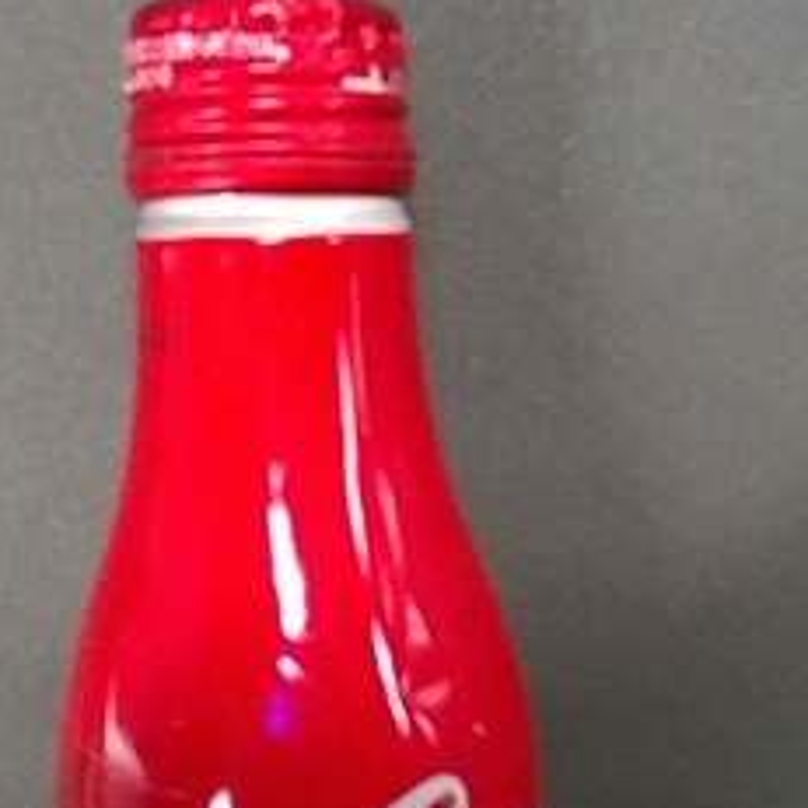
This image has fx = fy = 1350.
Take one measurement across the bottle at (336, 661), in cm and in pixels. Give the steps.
Physical size ≈ 4.2 cm
Opposite edges: (78, 661), (515, 661)
Size in pixels = 515 - 78 = 437 px
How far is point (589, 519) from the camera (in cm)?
16.2
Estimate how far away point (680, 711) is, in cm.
16.5
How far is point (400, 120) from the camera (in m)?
0.13
